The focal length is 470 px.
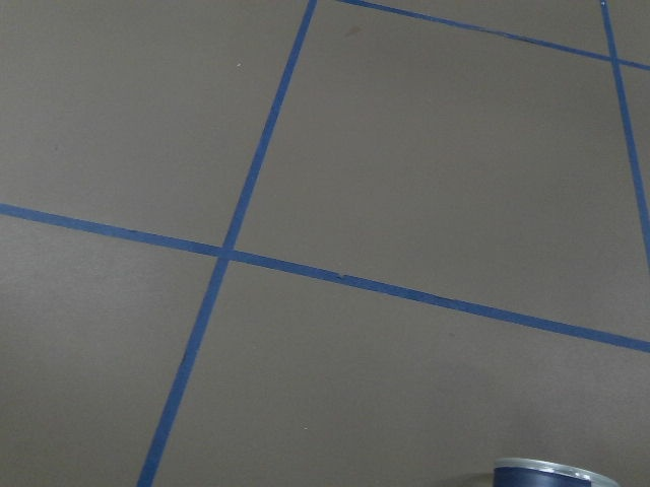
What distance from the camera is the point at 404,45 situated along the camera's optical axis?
58.3 cm

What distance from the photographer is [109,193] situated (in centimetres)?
43.1

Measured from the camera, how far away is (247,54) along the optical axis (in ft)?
1.781

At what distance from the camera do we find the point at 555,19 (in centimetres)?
64.4

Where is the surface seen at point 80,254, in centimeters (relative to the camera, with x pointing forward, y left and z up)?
(39.9, 20.7, -0.7)

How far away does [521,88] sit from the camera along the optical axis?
567mm

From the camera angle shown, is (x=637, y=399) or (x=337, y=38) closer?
(x=637, y=399)

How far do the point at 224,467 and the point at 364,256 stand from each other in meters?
0.206

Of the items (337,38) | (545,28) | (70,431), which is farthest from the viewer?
(545,28)

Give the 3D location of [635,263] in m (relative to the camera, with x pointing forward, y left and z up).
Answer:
(0.460, -0.304, -0.017)

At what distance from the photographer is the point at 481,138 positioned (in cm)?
52.0

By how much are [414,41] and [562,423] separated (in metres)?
0.459

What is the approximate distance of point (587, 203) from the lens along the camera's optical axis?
491 millimetres

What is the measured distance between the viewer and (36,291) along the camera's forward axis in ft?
1.245

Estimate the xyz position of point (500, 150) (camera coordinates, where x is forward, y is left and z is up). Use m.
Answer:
(0.514, -0.191, 0.104)

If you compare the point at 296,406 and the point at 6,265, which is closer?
the point at 296,406

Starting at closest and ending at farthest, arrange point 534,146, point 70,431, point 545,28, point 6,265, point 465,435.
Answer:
1. point 70,431
2. point 465,435
3. point 6,265
4. point 534,146
5. point 545,28

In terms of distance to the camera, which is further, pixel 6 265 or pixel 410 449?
pixel 6 265

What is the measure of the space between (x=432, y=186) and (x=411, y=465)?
0.863 feet

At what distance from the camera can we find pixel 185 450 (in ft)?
1.102

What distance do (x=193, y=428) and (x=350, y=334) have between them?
140 millimetres

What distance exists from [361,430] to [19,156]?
1.290ft

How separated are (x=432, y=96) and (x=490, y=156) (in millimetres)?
99
